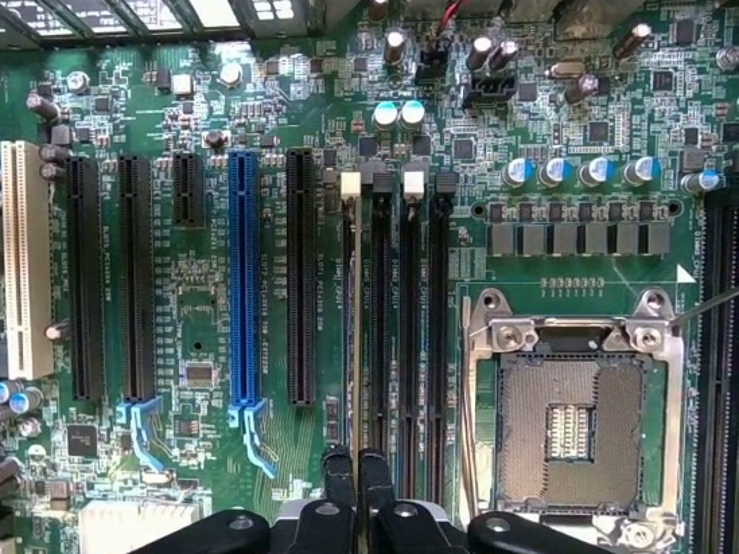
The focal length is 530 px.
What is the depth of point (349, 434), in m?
0.195
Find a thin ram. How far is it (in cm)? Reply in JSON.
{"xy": [357, 320], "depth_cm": 18.7}
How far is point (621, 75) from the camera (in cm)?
18.0
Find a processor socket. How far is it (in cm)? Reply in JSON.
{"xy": [576, 413], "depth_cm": 18.7}
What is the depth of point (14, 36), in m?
0.188
